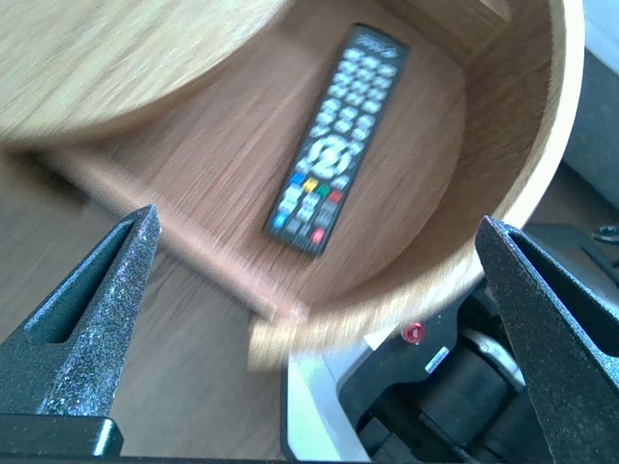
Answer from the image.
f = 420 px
Need to know how long the remote is before moving on.

18.7 cm.

Quick check: width of the remote?

4.9 cm.

